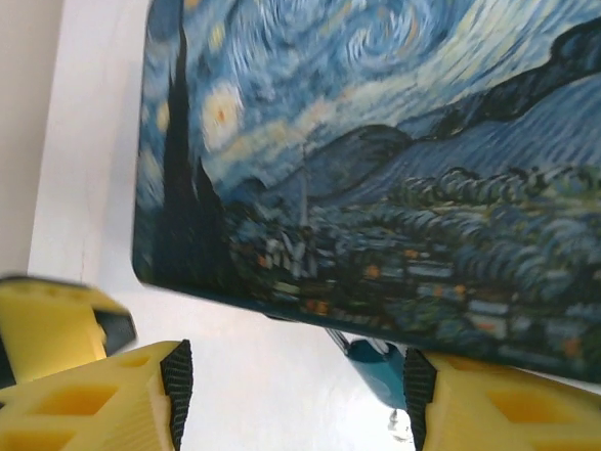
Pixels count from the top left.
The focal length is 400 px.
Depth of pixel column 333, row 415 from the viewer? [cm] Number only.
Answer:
18.6
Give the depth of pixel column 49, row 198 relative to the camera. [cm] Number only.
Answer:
50.5
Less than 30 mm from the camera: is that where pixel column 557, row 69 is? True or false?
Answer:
False.
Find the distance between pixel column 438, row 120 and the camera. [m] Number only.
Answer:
0.081
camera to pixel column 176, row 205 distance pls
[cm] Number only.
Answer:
14.3
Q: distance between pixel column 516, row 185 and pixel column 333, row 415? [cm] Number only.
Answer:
15.1
